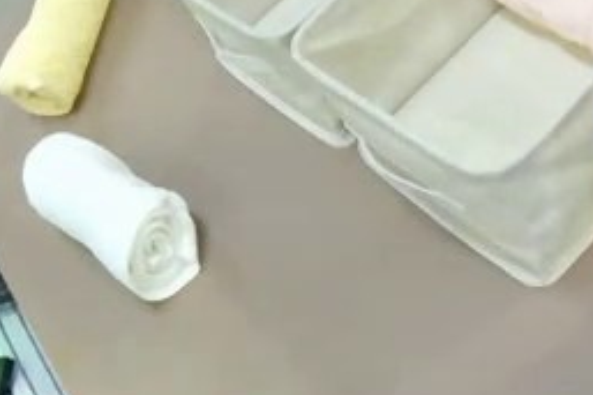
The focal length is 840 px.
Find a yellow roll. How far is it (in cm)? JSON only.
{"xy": [42, 70], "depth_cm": 88.6}
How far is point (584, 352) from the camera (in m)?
0.521
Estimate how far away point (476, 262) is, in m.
0.595
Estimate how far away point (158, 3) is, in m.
0.957
